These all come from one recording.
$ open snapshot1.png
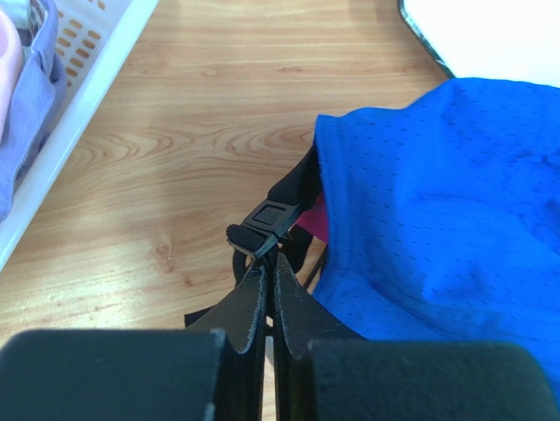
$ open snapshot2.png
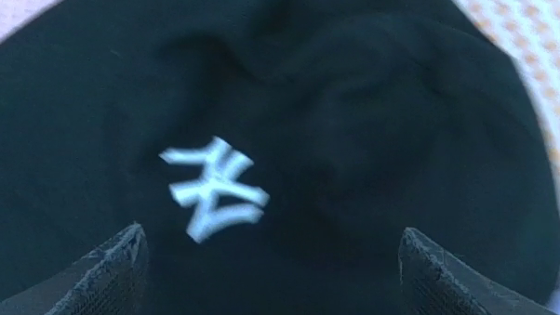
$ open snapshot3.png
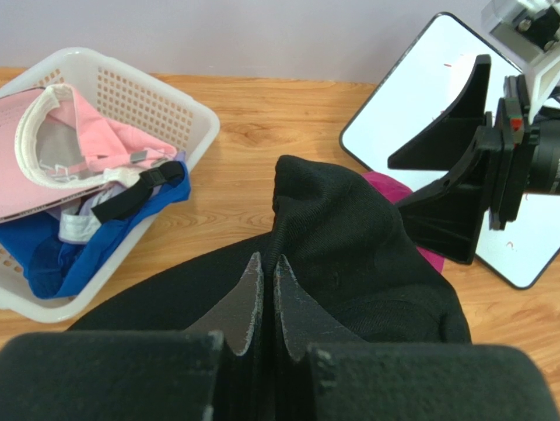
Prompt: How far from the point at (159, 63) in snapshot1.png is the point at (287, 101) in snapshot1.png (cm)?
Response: 12.4

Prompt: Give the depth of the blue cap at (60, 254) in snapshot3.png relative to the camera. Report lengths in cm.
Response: 41.9

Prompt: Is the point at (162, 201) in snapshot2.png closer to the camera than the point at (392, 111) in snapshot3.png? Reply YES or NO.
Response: YES

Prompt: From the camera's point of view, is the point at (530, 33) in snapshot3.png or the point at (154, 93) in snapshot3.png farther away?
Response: point at (154, 93) in snapshot3.png

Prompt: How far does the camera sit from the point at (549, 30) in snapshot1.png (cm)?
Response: 37.4

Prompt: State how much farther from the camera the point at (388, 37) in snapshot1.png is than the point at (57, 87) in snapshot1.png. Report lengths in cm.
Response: 19.0

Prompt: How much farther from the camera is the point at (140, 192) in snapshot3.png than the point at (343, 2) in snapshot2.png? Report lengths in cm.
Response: 17.5

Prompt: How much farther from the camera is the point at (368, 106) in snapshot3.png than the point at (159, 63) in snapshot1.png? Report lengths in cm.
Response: 31.4

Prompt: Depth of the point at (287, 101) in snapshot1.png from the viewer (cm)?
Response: 37.5

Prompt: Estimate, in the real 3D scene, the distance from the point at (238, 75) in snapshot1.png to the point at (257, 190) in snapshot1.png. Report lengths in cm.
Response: 11.0

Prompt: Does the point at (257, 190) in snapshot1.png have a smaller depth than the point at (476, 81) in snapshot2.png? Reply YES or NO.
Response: NO

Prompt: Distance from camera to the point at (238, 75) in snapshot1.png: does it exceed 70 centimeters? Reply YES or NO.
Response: NO

